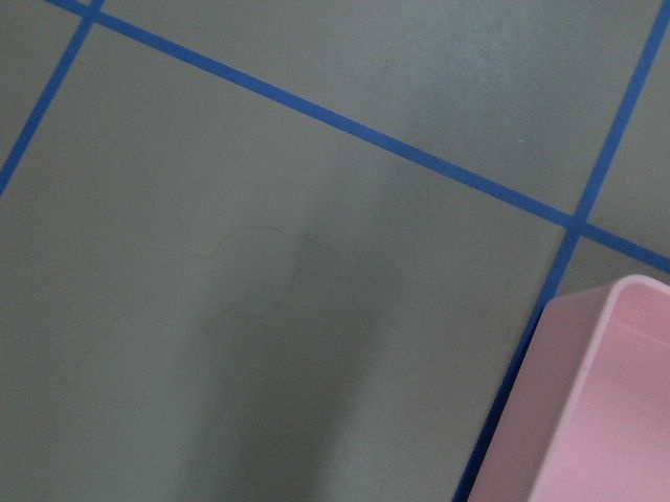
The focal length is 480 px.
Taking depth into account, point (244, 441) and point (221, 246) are 13.9 cm apart.
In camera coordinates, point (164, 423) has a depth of 34.2 cm.
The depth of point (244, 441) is 33.9 cm.
